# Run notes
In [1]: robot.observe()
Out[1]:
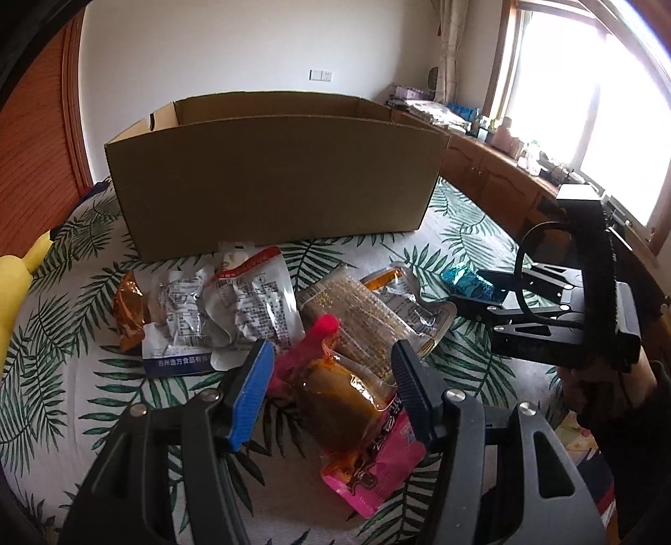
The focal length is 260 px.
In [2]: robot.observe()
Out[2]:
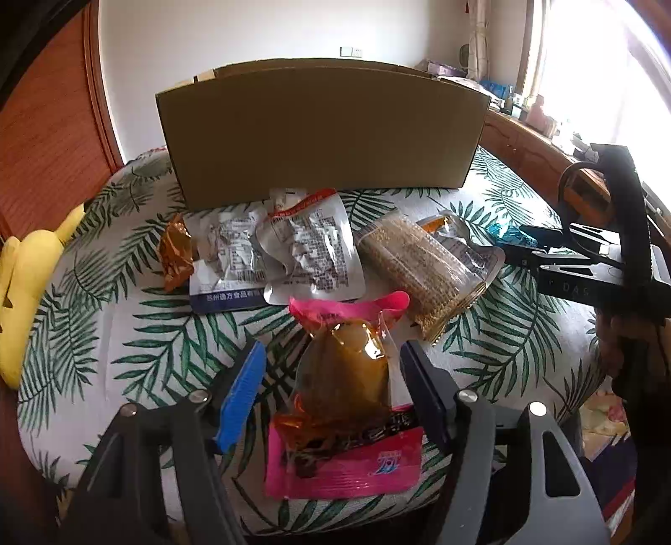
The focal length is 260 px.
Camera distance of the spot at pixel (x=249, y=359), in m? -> Around 0.096 metres
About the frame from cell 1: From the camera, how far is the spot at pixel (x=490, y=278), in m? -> Around 0.217 metres
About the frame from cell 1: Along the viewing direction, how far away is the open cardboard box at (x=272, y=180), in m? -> Around 0.187 metres
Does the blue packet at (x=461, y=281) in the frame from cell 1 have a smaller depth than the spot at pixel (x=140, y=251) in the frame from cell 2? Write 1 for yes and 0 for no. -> 0
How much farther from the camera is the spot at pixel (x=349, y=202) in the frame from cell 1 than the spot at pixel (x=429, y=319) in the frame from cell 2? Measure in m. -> 0.088 metres
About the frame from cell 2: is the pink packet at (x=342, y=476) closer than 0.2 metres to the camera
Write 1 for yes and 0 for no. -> 1
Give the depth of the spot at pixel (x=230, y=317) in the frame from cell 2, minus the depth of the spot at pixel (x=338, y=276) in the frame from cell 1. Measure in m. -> -0.035 metres
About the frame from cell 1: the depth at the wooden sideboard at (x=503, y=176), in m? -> Around 1.031 metres
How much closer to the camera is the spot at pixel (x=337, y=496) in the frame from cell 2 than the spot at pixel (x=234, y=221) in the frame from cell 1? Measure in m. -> 0.122 metres
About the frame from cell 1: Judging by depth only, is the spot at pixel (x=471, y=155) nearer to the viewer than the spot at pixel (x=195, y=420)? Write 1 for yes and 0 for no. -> 0
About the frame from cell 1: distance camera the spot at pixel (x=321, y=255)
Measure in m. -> Around 0.238 metres
